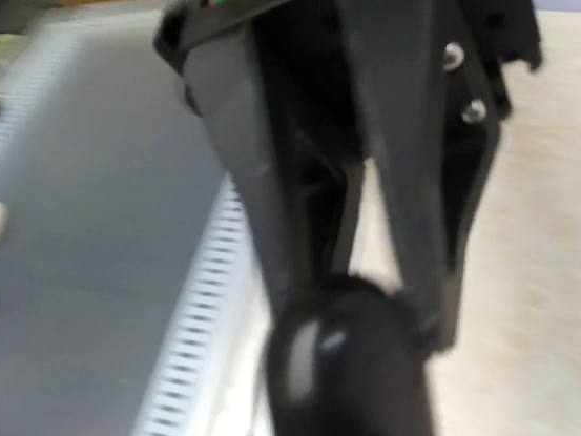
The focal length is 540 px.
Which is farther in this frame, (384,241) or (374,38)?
(384,241)

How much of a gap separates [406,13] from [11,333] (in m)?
0.47

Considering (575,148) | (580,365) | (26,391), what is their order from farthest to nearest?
(575,148), (26,391), (580,365)

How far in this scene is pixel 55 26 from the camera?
79.0 centimetres

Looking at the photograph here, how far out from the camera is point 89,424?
383mm

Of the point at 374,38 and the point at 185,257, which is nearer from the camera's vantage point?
the point at 374,38

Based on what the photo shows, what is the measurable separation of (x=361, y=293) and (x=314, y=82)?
56mm

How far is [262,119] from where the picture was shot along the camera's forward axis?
10.6cm

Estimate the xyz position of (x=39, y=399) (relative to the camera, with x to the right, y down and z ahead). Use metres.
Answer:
(-0.206, 0.149, 0.403)

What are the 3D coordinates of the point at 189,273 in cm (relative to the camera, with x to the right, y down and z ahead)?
(-8.6, 4.7, 45.1)

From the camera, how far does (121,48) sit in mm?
699

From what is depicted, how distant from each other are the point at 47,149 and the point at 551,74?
22.30 inches

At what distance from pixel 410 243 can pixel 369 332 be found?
0.91 inches

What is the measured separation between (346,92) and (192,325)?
1.084ft

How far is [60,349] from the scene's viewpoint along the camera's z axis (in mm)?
429

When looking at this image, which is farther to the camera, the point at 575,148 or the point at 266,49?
the point at 575,148

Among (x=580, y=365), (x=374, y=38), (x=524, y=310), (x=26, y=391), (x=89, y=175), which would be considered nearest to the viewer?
(x=374, y=38)

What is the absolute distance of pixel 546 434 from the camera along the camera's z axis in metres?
0.32

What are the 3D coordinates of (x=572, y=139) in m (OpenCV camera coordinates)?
(0.260, -0.073, 0.459)

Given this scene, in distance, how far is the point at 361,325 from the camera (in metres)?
0.08

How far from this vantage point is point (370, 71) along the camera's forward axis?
106mm

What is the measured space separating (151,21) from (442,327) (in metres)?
0.73

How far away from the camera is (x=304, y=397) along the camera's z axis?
0.08 m
